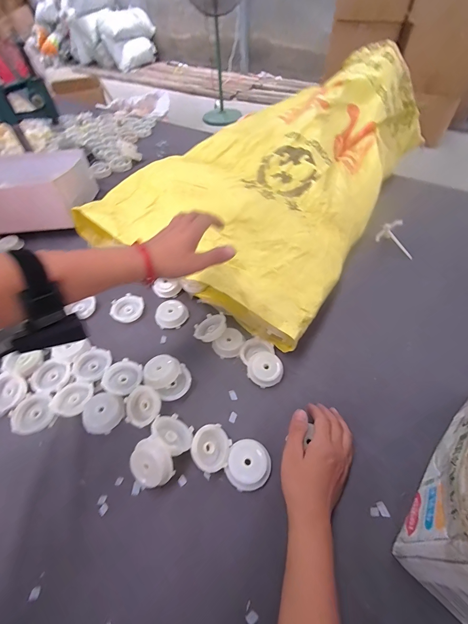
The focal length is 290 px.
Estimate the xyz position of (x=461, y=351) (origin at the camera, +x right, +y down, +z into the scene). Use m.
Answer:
(0.363, 0.062, 0.458)

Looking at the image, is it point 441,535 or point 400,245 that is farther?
point 400,245

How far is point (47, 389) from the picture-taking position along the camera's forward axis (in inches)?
17.01

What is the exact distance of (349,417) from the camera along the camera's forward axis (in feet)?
1.39

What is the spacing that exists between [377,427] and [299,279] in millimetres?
246

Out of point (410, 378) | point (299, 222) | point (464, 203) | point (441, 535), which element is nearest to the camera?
point (441, 535)

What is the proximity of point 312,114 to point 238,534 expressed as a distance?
2.464 ft

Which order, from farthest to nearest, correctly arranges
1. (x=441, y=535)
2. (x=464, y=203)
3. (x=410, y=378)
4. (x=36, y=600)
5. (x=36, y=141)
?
(x=36, y=141)
(x=464, y=203)
(x=410, y=378)
(x=36, y=600)
(x=441, y=535)

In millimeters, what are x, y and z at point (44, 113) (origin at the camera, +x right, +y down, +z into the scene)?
(-535, -562, 811)

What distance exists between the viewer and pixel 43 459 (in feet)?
1.27

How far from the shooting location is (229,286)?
44.9 cm

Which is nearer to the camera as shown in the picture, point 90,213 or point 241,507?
point 241,507

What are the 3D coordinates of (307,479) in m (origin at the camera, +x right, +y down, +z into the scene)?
(0.082, 0.186, 0.319)

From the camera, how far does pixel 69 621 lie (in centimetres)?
28.9

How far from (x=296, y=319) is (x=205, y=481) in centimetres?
25.2

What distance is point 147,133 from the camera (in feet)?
3.55

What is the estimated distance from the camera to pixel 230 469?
1.197ft

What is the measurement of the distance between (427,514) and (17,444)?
50.7 cm

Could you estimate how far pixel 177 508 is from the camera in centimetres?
35.1

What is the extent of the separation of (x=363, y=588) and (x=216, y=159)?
0.74 meters

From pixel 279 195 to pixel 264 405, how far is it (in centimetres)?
38.9

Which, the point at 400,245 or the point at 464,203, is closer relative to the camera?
the point at 400,245

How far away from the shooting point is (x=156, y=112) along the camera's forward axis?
1324mm
